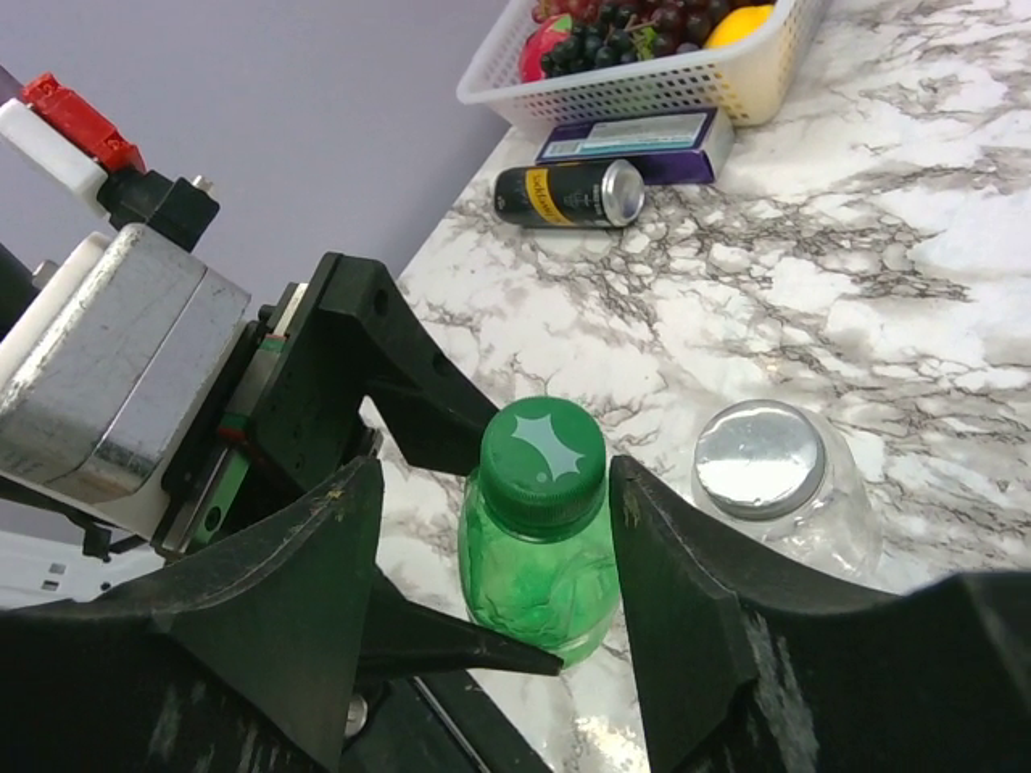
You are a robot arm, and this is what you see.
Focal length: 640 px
For a 0.5 inches opening, is the dark green cap narrow enough? -> No.
Please determine how far apart the green bottle at pixel x=535, y=530 and the dark green cap at pixel x=542, y=451 are. (Unit: inches) -> Approx. 0.8 inches.
Guess how far the dark green cap is from the lens. (Unit: inches) -> Approx. 5.6 inches.
